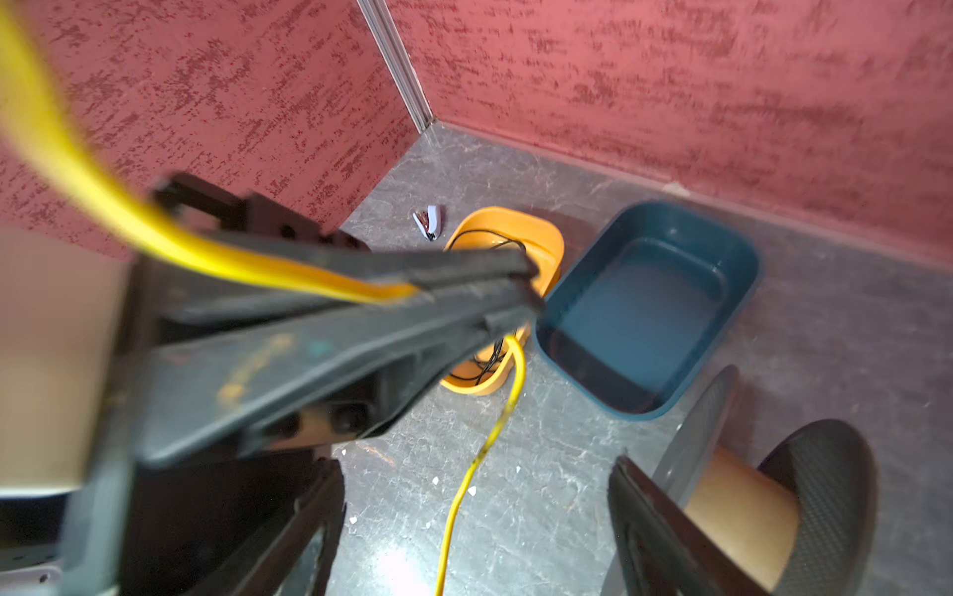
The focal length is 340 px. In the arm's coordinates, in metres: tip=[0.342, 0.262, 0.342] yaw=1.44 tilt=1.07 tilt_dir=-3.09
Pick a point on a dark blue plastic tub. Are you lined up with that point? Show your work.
Dark blue plastic tub: at (644, 309)
Spot straight below the gripper: (565, 511)
Offset right in the picture ≈ 0.131 m
Offset up in the picture ≈ 0.203 m
Picture right, in the arm's axes = (cos(yaw), sin(yaw)) = (cos(1.44), sin(1.44)) = (0.130, 0.991)
Picture up, in the arm's axes = (-sin(yaw), cos(yaw)) = (-0.991, 0.130)
Move = offset right × picture right + offset up × picture up = 0.131 × (0.130, 0.991) + 0.203 × (-0.991, 0.130) = (-0.184, 0.156) m
New position = tip + move = (0.342, 0.262) + (-0.184, 0.156) = (0.158, 0.418) m
Length of the move = √((-0.184)² + 0.156²) = 0.241 m
Lined up (within 0.02 m)? 0.241 ≥ 0.02, so no
